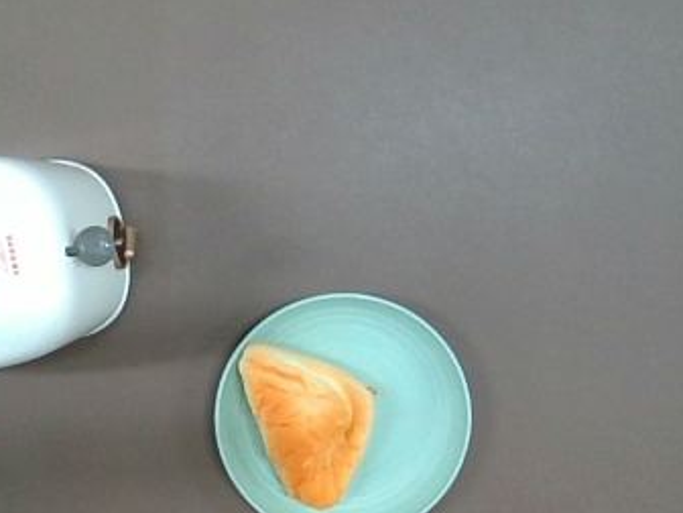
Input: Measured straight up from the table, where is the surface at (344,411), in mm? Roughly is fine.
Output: Approx. 39 mm.
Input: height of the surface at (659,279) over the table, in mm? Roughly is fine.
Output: Approx. 0 mm.
